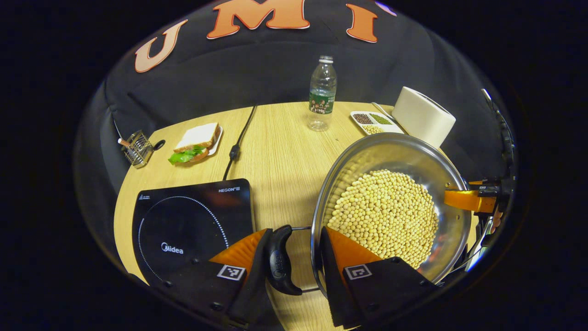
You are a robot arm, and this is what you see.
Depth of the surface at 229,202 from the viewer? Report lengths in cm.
18.2 cm
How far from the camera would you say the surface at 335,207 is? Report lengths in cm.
17.2 cm
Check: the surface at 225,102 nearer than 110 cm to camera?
Yes
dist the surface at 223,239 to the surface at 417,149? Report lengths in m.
0.315 m
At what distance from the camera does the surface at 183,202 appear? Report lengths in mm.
175 mm
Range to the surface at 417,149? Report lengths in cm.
17.1 cm
